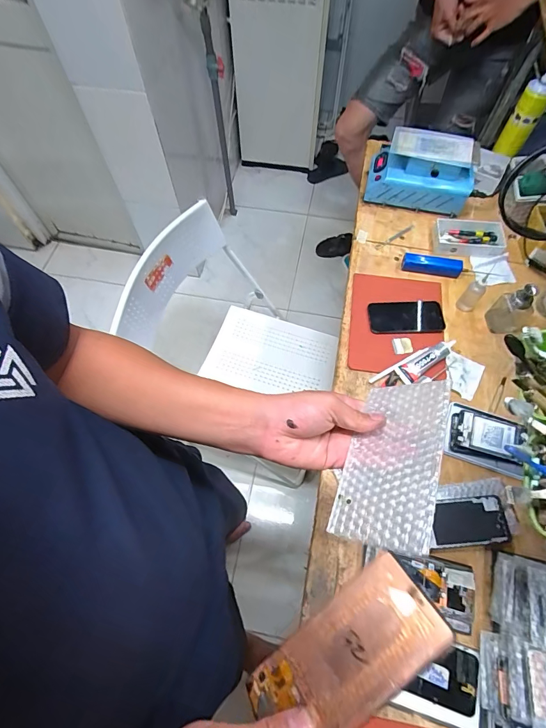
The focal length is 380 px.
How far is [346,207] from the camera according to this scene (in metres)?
1.833

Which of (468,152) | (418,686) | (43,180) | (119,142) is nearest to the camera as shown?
(418,686)

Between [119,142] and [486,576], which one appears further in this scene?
[119,142]

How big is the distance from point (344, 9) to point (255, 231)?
0.989 meters

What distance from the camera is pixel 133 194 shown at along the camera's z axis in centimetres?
138.6

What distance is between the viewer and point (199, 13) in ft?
3.554

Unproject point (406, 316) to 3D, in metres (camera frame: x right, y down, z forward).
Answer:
(0.288, -0.101, 0.816)

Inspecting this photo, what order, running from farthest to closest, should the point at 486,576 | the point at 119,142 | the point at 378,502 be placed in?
the point at 119,142, the point at 486,576, the point at 378,502

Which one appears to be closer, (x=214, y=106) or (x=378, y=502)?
(x=378, y=502)

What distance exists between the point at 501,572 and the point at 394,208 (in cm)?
80.8

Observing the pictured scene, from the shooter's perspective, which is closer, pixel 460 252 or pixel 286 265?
pixel 460 252

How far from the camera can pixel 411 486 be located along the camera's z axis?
32.8 centimetres

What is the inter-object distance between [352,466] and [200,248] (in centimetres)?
71.3

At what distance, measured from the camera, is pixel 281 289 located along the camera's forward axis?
1722 millimetres

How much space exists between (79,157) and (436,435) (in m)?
1.436

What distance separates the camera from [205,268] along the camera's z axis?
166.1 cm

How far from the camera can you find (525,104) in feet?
2.741

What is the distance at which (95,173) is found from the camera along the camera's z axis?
1.325 metres

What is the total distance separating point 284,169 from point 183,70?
746 mm

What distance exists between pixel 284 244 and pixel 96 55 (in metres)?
1.050

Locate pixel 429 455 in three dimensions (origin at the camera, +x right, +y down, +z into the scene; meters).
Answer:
(0.139, 0.081, 0.336)

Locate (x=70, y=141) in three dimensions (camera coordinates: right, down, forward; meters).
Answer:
(-0.651, -0.715, 1.216)

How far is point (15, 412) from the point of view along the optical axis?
0.747ft
